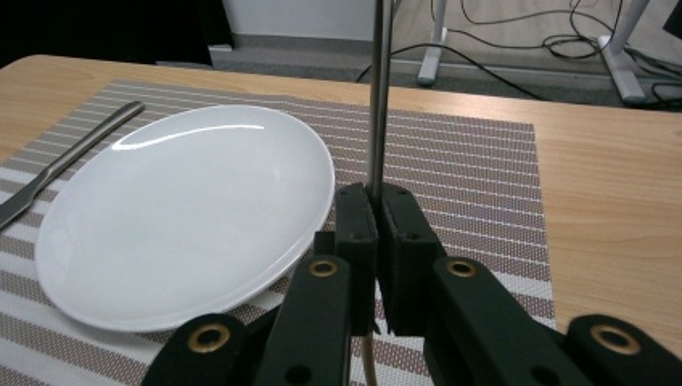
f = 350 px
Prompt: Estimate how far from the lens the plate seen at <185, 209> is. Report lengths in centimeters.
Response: 25.2cm

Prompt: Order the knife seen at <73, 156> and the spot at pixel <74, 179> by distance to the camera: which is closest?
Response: The spot at pixel <74, 179>

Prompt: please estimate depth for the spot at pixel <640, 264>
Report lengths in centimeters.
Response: 20.3cm

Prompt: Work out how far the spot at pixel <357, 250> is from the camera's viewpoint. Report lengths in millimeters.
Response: 77mm

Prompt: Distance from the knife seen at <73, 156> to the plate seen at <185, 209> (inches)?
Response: 5.5in

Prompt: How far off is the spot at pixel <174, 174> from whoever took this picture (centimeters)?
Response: 27.7cm

